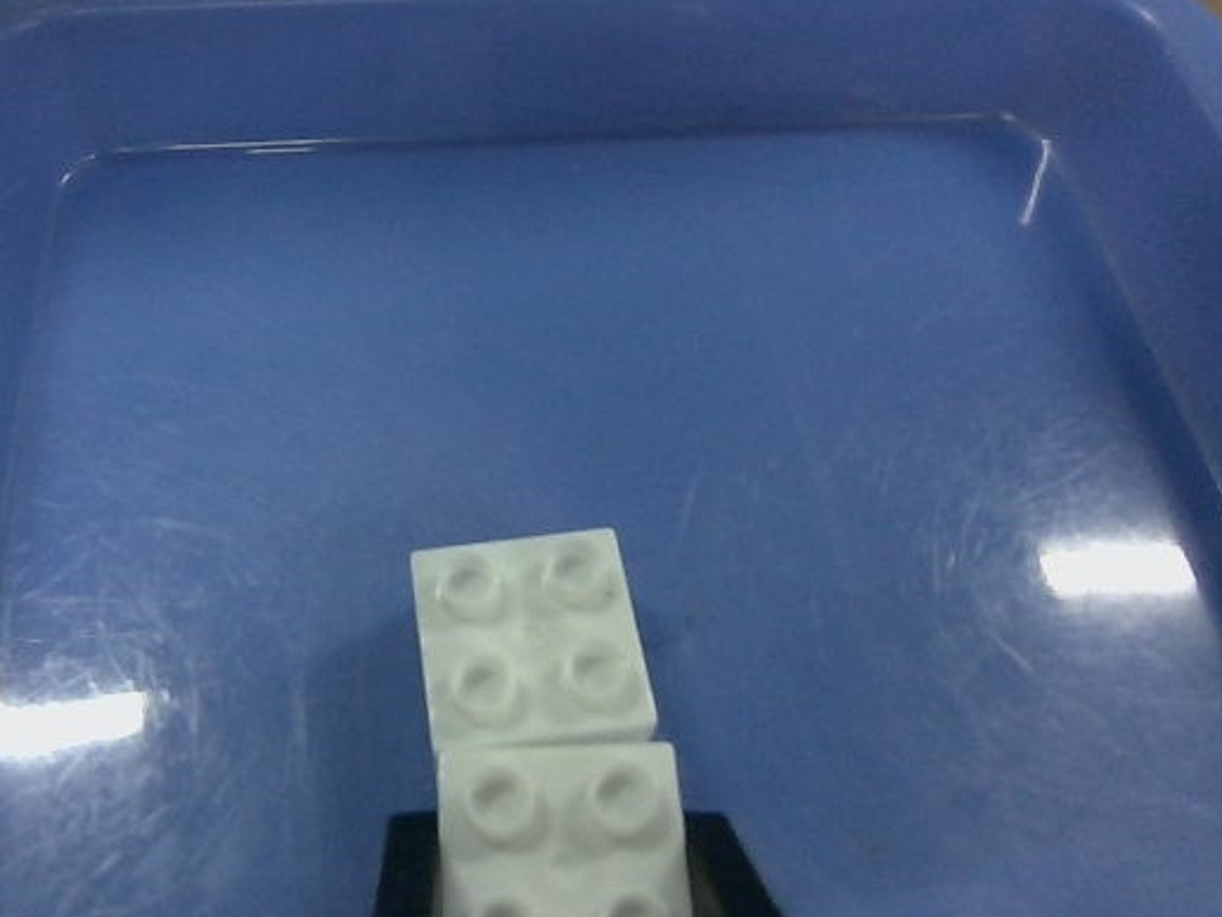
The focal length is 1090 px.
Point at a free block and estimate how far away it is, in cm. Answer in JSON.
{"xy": [529, 640], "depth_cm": 15.9}
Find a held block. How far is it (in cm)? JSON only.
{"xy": [564, 892], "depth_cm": 14.0}
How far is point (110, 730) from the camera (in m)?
0.174
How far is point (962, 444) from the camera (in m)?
0.204
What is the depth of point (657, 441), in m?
0.204
